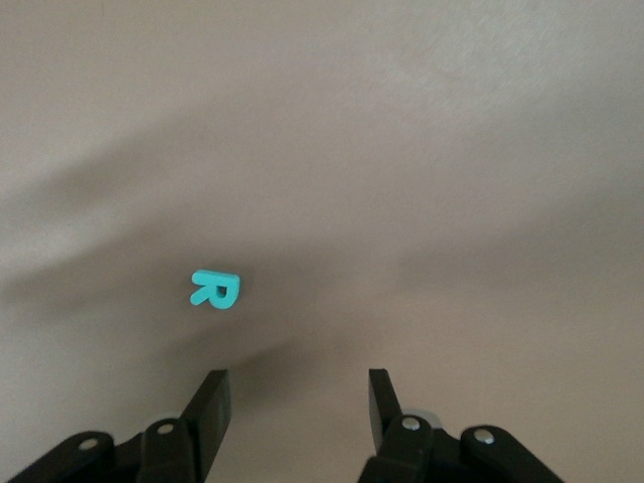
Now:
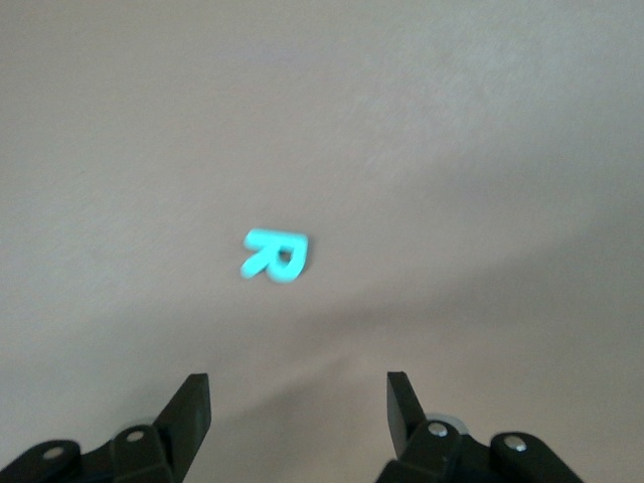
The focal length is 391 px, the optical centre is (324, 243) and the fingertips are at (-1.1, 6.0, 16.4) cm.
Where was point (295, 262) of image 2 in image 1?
[230, 295]
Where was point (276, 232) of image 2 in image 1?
[215, 273]
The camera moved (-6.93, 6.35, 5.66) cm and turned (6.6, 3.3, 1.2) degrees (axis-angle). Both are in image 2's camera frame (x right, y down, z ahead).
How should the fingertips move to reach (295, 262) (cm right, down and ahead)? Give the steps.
Match in image 1: (230, 295)
Lens distortion: small
With the camera's turn undone = (230, 295) rotated by (-6.6, -3.3, -1.2) degrees = (205, 345)
Disparity in x = 205 - 295 = -90 px
Pixels from centre = 205 - 324 = -119 px
Depth = (focal length · move right - pixels from centre · move ahead) / disparity = (391 · (-6.93) - (-119) · 5.66) / (-90) = (-2709.63 - (-673.54)) / (-90) = -2036.09 / (-90) = 22.6 cm
Right of the camera = (x - centre x) · depth / focal length = (295 - 324) · 22.6 / 391 = -1.7 cm
Down from the camera = (y - centre y) · depth / focal length = (262 - 243) · 22.6 / 391 = 1.1 cm
Offset = (right, down, depth) - fingertips = (-1.7, 1.1, 22.6) - (-1.1, 6.0, 16.4) = (-0.6, -4.9, 6.2) cm
Between the fingers? no
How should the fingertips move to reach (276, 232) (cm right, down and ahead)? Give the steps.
Match in image 1: (215, 273)
Lens distortion: small
With the camera's turn undone = (215, 273) rotated by (-6.6, -3.3, -1.2) degrees = (189, 323)
Disparity in y = 323 - 232 = 91 px
Pixels from centre = 323 - 243 = 80 px
Depth = (focal length · move down - pixels from centre · move ahead) / disparity = (391 · 6.35 - 80 · 5.66) / 91 = (2482.85 - 452.8) / 91 = 2030.05 / 91 = 22.3 cm
Right of the camera = (x - centre x) · depth / focal length = (276 - 324) · 22.3 / 391 = -2.7 cm
Down from the camera = (y - centre y) · depth / focal length = (232 - 243) · 22.3 / 391 = -0.6 cm
Offset = (right, down, depth) - fingertips = (-2.7, -0.6, 22.3) - (-1.1, 6.0, 16.4) = (-1.6, -6.6, 5.9) cm
Between the fingers? no
